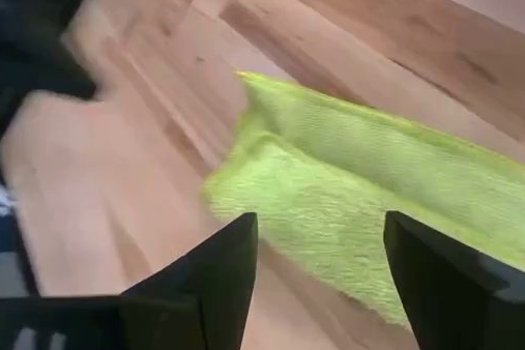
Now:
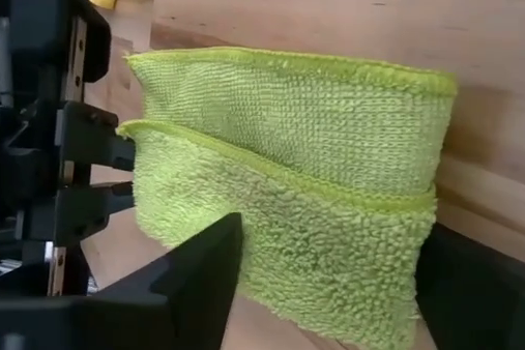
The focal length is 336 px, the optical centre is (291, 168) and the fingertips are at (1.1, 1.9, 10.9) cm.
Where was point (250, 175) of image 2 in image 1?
[389, 206]
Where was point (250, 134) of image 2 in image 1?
[390, 178]
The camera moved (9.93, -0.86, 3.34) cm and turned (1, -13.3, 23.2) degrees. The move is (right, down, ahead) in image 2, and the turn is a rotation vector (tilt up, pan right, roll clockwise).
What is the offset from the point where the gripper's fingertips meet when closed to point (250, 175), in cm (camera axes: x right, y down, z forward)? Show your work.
Match in image 1: (389, 206)
Lens distortion: small
Without the rotation = (389, 206) rotated by (-1, 13.3, -23.2) degrees = (489, 153)
Disparity in x = 489 − 250 = 239 px
Pixels from centre = 489 − 291 = 198 px
Depth = (focal length × move right − pixels from centre × move ahead) ÷ disparity = (336 × 9.93 − 198 × 3.34) ÷ 239 = (3336.48 − 661.32) ÷ 239 = 2675.16 ÷ 239 = 11.2 cm
Right of the camera = (x − centre x) × depth ÷ focal length = (250 − 291) × 11.2 ÷ 336 = -1.4 cm
Down from the camera = (y − centre y) × depth ÷ focal length = (175 − 168) × 11.2 ÷ 336 = 0.2 cm
Offset = (right, down, depth) − fingertips = (-1.4, 0.2, 11.2) − (1.1, 1.9, 10.9) = (-2.5, -1.7, 0.3) cm
Between the fingers? maybe
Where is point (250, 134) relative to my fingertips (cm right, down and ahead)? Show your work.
Match in image 1: (390, 178)
Lens distortion: small
Without the rotation = (390, 178) rotated by (-1, 13.3, -23.2) degrees = (477, 124)
Disparity in x = 477 − 250 = 227 px
Pixels from centre = 477 − 291 = 186 px
Depth = (focal length × move right − pixels from centre × move ahead) ÷ disparity = (336 × 9.93 − 186 × 3.34) ÷ 227 = (3336.48 − 621.24) ÷ 227 = 2715.24 ÷ 227 = 12.0 cm
Right of the camera = (x − centre x) × depth ÷ focal length = (250 − 291) × 12.0 ÷ 336 = -1.5 cm
Down from the camera = (y − centre y) × depth ÷ focal length = (134 − 168) × 12.0 ÷ 336 = -1.2 cm
Offset = (right, down, depth) − fingertips = (-1.5, -1.2, 12.0) − (1.1, 1.9, 10.9) = (-2.6, -3.1, 1.1) cm
Between the fingers? no
